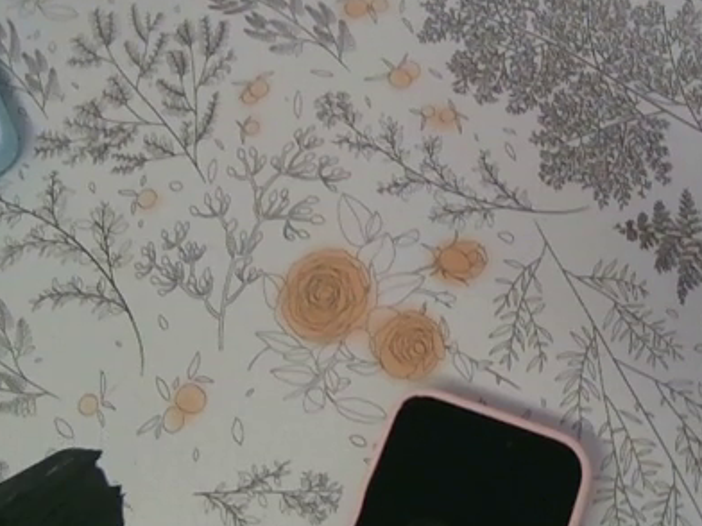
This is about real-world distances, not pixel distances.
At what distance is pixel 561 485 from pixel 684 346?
2.77 inches

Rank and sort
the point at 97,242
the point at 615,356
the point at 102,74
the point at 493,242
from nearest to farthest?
the point at 615,356, the point at 493,242, the point at 97,242, the point at 102,74

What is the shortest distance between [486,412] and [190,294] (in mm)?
134

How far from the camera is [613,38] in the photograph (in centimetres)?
32.5

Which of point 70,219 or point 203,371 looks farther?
point 70,219

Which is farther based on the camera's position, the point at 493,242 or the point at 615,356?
the point at 493,242

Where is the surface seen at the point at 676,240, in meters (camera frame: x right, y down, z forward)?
(0.128, -0.008, 0.288)

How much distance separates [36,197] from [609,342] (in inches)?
10.23

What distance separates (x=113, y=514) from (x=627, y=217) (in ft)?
0.798

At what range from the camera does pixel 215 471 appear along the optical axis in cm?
30.6

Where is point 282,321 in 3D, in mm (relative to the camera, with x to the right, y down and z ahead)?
(-26, 23, 319)

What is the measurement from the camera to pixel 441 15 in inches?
13.80

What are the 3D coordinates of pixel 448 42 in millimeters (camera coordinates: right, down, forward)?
(45, -101, 344)

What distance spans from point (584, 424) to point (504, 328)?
0.047 meters

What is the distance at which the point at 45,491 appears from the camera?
0.293ft

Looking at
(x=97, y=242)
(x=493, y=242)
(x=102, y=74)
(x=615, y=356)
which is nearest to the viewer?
(x=615, y=356)

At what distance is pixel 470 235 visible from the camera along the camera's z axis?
0.311 metres

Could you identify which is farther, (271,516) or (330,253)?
(330,253)

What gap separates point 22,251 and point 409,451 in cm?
19.7

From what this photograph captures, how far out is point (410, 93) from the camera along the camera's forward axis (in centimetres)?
34.0

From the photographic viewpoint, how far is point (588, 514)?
10.45 inches

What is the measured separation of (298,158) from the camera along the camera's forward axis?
34.3 centimetres

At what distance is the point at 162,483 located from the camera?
0.309 meters
